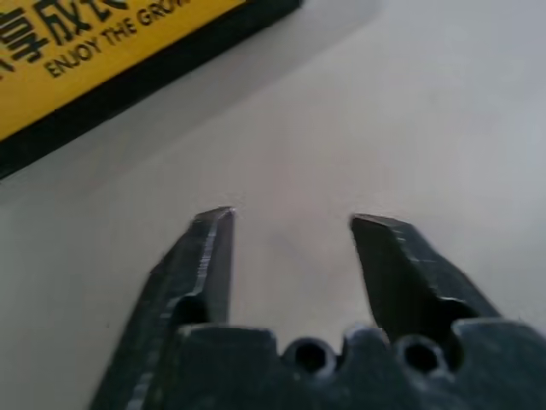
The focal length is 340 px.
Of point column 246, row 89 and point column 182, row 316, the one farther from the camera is point column 246, row 89.
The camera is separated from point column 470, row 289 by 6.5 cm.
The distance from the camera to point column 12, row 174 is 14.2 cm.
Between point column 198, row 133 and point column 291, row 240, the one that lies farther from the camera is point column 198, row 133.
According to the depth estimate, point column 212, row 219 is 8.6 cm from the camera.
